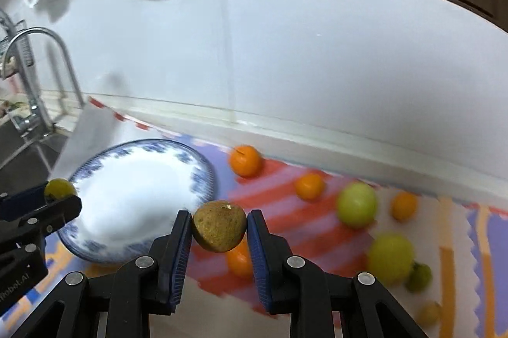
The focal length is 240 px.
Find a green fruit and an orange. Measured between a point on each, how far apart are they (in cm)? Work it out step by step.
Green fruit: at (356, 204), depth ≈ 21.2 cm
Orange: at (245, 161), depth ≈ 29.3 cm
Offset in the image plane ≈ 11.6 cm
Depth offset = 29.3 - 21.2 = 8.1 cm
Total distance = √(offset in the image plane² + depth offset²) = √(11.6² + 8.1²) = 14.1 cm
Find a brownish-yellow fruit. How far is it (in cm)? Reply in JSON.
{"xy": [219, 226], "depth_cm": 10.8}
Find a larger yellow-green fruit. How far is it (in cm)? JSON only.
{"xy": [390, 252], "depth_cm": 15.4}
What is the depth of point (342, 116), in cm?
25.7
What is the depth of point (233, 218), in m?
0.111
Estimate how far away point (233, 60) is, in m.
0.284
